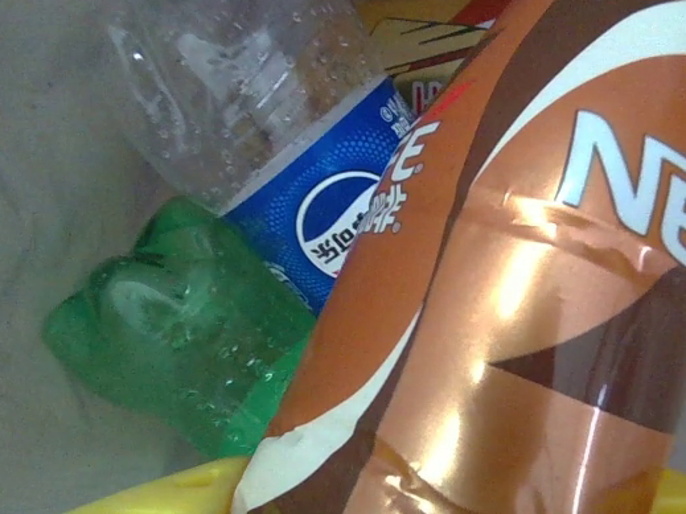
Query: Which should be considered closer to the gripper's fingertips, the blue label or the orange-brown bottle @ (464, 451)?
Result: The orange-brown bottle.
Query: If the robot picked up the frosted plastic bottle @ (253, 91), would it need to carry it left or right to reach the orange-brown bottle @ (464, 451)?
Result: Right.
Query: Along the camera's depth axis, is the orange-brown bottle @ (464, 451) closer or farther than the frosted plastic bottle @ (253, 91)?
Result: Closer.
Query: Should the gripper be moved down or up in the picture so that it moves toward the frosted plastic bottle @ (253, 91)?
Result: Up.
